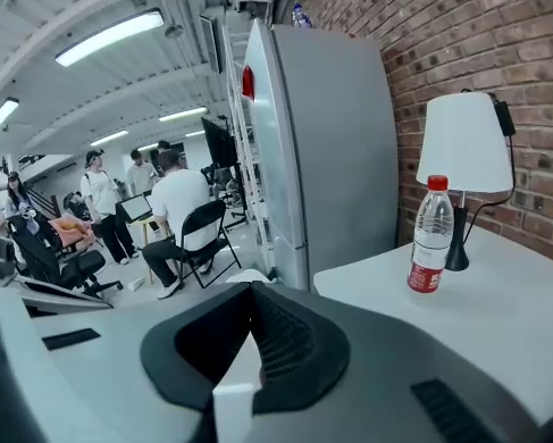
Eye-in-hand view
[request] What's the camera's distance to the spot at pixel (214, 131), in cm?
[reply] 199.5
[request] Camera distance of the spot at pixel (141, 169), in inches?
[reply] 82.6
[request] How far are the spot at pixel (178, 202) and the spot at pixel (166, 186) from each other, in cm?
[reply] 14.6
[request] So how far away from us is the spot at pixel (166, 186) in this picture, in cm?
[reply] 102.1
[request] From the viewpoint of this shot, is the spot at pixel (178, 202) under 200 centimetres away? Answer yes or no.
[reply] Yes.
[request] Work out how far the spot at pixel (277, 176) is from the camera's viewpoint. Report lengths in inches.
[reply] 24.5
